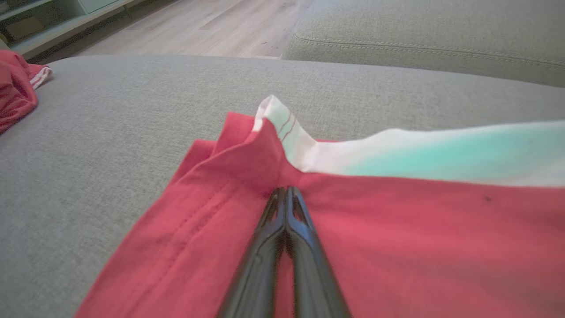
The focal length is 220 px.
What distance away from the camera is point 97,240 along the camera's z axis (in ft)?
0.358

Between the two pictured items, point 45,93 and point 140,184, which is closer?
point 140,184

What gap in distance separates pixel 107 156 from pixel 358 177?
0.544 feet

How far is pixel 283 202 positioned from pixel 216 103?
12.5 centimetres

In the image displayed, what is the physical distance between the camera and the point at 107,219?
116 mm

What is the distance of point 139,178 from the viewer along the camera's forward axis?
0.132 meters

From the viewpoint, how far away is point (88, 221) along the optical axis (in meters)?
0.117

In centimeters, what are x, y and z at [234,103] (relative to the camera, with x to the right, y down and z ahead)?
(-3.9, -5.9, 17.6)

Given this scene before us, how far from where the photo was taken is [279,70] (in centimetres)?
21.6

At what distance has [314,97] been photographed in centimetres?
17.1

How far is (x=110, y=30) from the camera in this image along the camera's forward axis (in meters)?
1.702

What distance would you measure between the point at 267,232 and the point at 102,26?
2677mm

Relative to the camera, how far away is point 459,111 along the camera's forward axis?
5.77 inches

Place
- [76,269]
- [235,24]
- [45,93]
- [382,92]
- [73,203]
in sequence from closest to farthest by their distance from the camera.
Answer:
[76,269], [73,203], [382,92], [45,93], [235,24]

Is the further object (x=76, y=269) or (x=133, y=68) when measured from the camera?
(x=133, y=68)

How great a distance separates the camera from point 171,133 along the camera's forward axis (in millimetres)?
157

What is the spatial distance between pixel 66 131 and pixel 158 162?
11.4 cm

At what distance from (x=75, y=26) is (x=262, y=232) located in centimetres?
217.0

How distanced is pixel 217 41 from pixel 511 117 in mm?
1470

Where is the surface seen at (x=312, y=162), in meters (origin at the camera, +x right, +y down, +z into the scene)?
(0.016, -0.007, 0.117)

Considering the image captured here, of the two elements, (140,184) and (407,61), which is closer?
(140,184)

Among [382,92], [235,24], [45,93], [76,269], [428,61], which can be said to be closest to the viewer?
[76,269]

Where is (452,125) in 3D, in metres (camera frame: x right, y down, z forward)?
(0.109, -0.033, 0.137)
